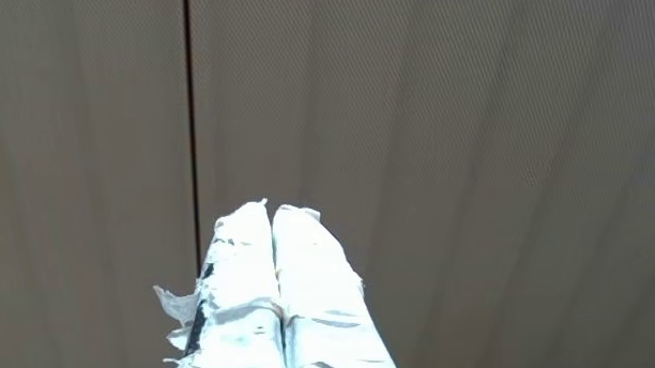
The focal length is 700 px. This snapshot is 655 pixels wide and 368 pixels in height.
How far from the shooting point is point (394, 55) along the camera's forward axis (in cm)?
34.4

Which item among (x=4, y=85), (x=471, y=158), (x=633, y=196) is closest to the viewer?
(x=4, y=85)

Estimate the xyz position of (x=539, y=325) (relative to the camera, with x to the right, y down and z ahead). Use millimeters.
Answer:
(140, 96, 483)

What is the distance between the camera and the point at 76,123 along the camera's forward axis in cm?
33.5

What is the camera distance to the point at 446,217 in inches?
16.18

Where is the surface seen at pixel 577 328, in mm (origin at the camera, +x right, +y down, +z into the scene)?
(166, 100, 492)

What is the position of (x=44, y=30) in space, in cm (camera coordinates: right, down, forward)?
(-12.7, -6.9, 30.6)

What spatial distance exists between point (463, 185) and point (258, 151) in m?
0.12

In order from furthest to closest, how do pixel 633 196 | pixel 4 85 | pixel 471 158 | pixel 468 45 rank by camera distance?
pixel 633 196, pixel 471 158, pixel 468 45, pixel 4 85

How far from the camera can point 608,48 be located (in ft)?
1.19

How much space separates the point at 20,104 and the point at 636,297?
0.40m

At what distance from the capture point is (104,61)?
319 mm

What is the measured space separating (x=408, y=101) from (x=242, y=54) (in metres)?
0.09

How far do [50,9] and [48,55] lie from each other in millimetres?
22

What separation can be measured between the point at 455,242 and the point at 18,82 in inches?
10.12

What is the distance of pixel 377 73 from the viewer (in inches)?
13.73

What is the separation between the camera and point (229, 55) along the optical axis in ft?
1.08

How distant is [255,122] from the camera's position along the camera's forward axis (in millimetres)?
352

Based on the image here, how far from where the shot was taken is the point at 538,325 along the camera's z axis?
0.48 metres

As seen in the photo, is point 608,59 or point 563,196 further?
point 563,196

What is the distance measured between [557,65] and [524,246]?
11.8cm

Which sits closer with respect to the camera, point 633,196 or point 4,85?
point 4,85

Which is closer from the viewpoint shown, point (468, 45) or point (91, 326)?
point (468, 45)
